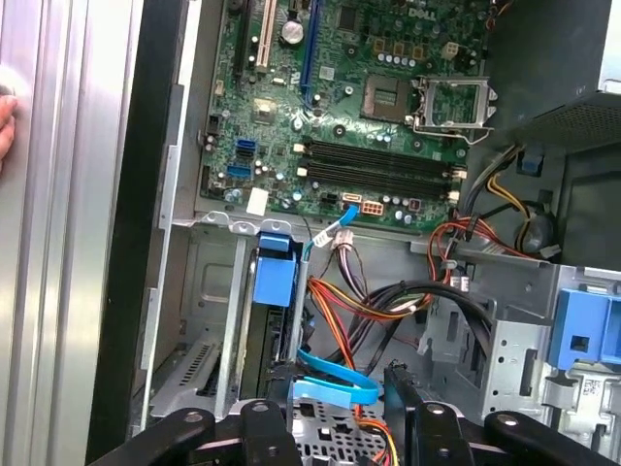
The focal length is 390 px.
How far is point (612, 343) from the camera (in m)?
0.223
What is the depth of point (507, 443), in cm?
10.0
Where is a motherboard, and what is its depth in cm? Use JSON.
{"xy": [322, 99], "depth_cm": 36.2}
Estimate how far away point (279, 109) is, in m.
0.359
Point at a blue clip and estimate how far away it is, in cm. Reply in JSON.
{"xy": [365, 390], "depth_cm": 21.2}
